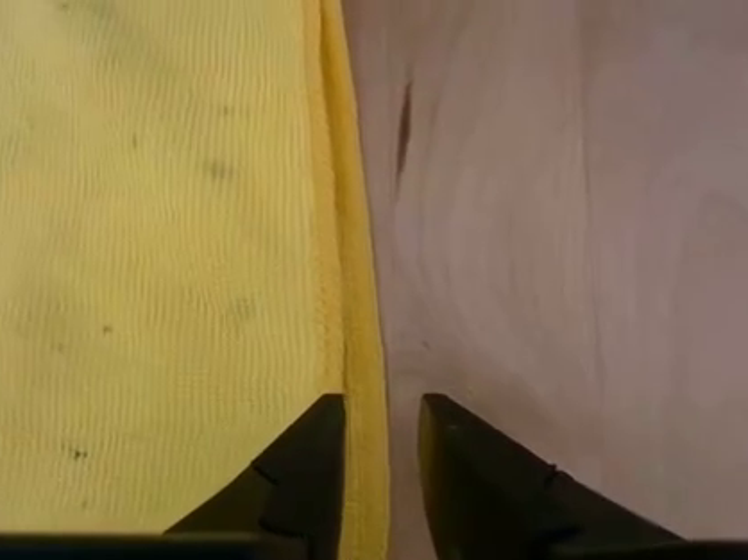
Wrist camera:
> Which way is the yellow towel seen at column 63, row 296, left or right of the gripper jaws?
Left!
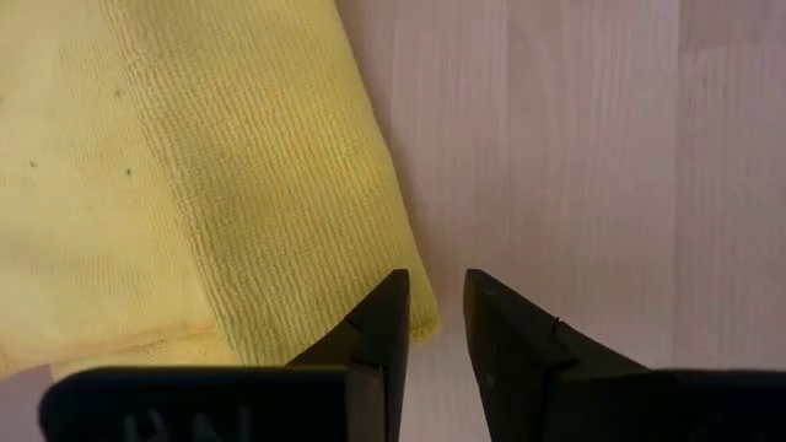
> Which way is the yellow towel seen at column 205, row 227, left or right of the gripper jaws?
Left!
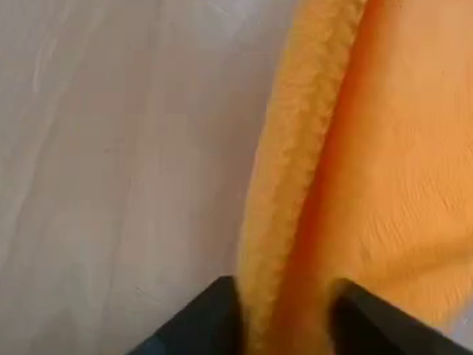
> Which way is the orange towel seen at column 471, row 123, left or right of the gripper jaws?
Right!
